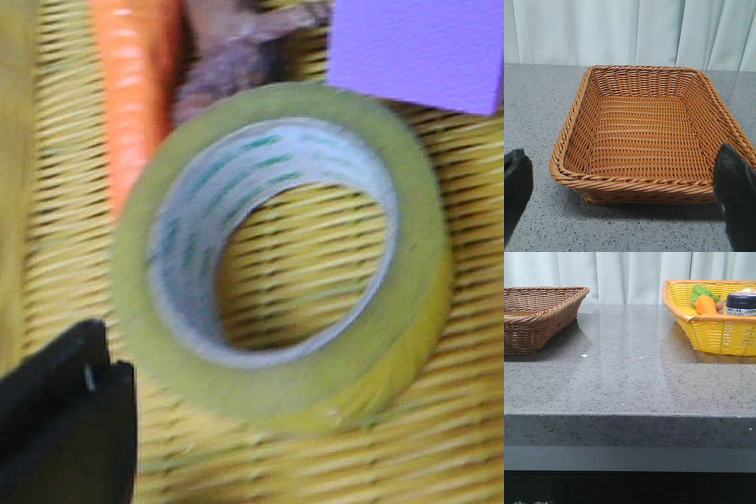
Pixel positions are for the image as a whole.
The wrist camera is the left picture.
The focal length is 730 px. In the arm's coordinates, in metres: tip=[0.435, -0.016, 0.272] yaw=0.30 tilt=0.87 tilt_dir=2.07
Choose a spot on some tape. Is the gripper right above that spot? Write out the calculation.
Tape: at (283, 252)
Spot straight below the gripper: (478, 464)
Offset right in the picture: about -0.069 m
Offset up in the picture: about 0.080 m
Picture right, in the arm's axes = (cos(yaw), sin(yaw)) = (cos(0.30), sin(0.30)) = (0.955, 0.296)
Picture up, in the arm's axes = (-sin(yaw), cos(yaw)) = (-0.296, 0.955)
Move = offset right * picture right + offset up * picture up = -0.069 * (0.955, 0.296) + 0.080 * (-0.296, 0.955) = (-0.090, 0.056) m
Target = tip + move = (0.435, -0.016) + (-0.090, 0.056) = (0.345, 0.040) m
Distance to move = sqrt((-0.090)^2 + 0.056^2) = 0.106 m
Lined up (within 0.02 m)? 0.106 >= 0.02, so no
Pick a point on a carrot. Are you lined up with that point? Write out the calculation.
Carrot: at (134, 51)
Spot straight below the gripper: (478, 464)
Offset right in the picture: about -0.119 m
Offset up in the picture: about 0.156 m
Picture right, in the arm's axes = (cos(yaw), sin(yaw)) = (cos(0.30), sin(0.30)) = (0.955, 0.296)
Picture up, in the arm's axes = (-sin(yaw), cos(yaw)) = (-0.296, 0.955)
Move = offset right * picture right + offset up * picture up = -0.119 * (0.955, 0.296) + 0.156 * (-0.296, 0.955) = (-0.160, 0.114) m
Target = tip + move = (0.435, -0.016) + (-0.160, 0.114) = (0.275, 0.098) m
Distance to move = sqrt((-0.160)^2 + 0.114^2) = 0.196 m
Lined up (within 0.02 m)? 0.196 >= 0.02, so no
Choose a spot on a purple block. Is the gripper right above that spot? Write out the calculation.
Purple block: at (434, 6)
Spot straight below the gripper: (478, 464)
Offset right in the picture: about 0.006 m (as if seen from straight overhead; perspective puts the point's pixel left of the landing spot)
Offset up in the picture: about 0.131 m
Picture right, in the arm's axes = (cos(yaw), sin(yaw)) = (cos(0.30), sin(0.30)) = (0.955, 0.296)
Picture up, in the arm's axes = (-sin(yaw), cos(yaw)) = (-0.296, 0.955)
Move = offset right * picture right + offset up * picture up = 0.006 * (0.955, 0.296) + 0.131 * (-0.296, 0.955) = (-0.033, 0.127) m
Target = tip + move = (0.435, -0.016) + (-0.033, 0.127) = (0.402, 0.111) m
Distance to move = sqrt((-0.033)^2 + 0.127^2) = 0.131 m
Lined up (within 0.02 m)? 0.131 >= 0.02, so no
